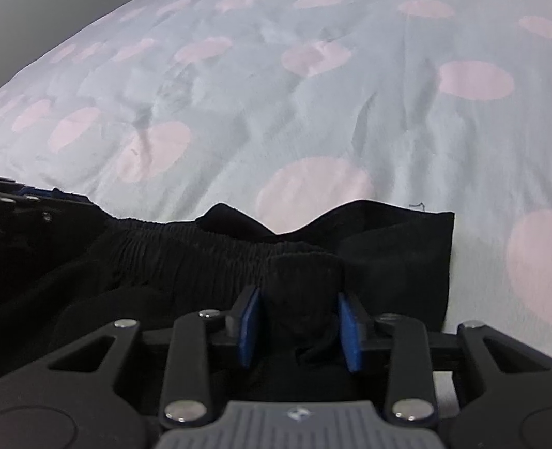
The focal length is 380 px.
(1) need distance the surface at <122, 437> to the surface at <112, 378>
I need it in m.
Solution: 0.017 m
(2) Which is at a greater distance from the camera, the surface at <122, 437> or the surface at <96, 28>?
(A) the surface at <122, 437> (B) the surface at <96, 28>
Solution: (B) the surface at <96, 28>
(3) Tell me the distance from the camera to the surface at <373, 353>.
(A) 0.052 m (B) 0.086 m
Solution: (B) 0.086 m
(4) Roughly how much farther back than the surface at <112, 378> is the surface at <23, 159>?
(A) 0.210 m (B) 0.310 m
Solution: (B) 0.310 m
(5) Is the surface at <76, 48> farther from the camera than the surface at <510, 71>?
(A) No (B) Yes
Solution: (B) Yes
